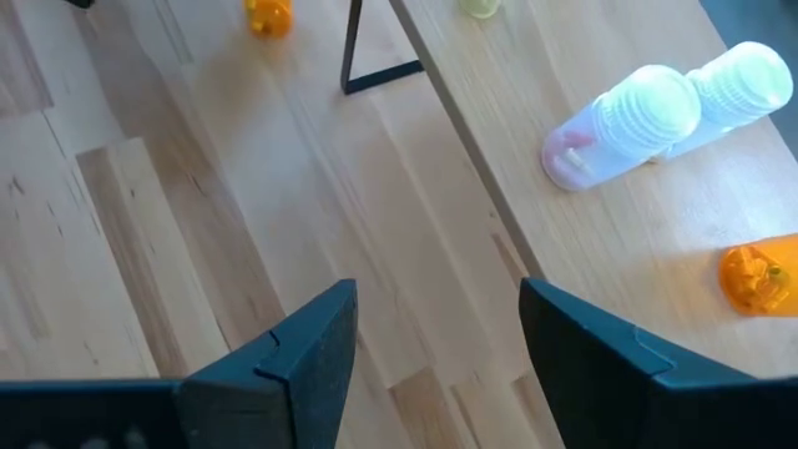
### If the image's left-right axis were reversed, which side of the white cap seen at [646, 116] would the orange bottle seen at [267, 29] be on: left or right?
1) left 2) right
2

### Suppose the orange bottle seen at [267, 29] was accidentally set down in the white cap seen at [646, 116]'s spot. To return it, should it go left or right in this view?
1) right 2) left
2

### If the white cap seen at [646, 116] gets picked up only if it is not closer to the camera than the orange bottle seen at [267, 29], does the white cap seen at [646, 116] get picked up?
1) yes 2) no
2

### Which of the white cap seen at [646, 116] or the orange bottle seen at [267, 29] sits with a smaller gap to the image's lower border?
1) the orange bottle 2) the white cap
2

